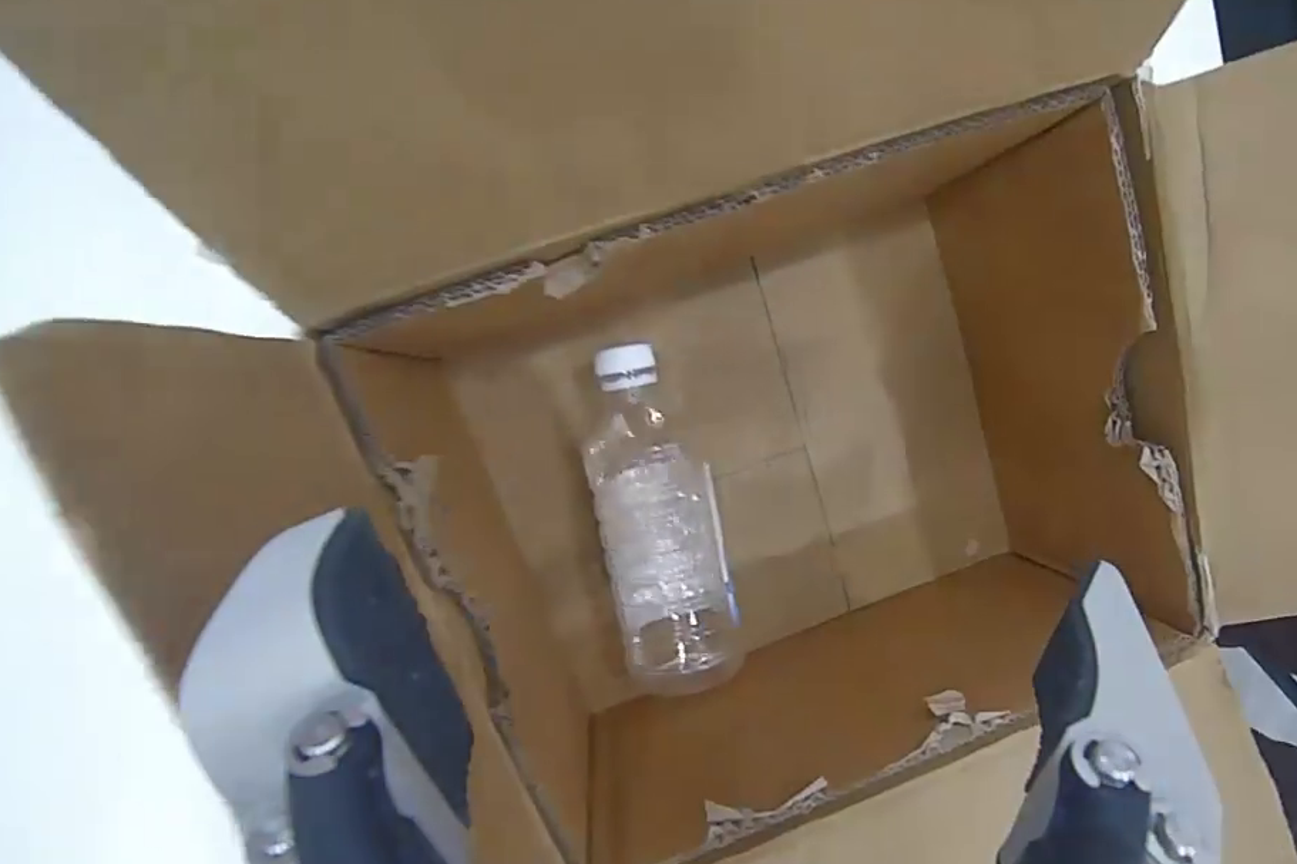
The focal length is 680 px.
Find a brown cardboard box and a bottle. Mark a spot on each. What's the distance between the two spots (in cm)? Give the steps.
Brown cardboard box: pixel (755, 76), depth ≈ 18.6 cm
Bottle: pixel (654, 498), depth ≈ 36.0 cm
Difference across the image ≈ 12.0 cm
Depth difference = 36.0 − 18.6 = 17.4 cm
Straight-line distance = √(difference across the image² + depth difference²) = √(12.0² + 17.4²) = 21.1 cm
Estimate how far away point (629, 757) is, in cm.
35.2
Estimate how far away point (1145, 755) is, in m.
0.09
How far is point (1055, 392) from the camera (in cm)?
33.9
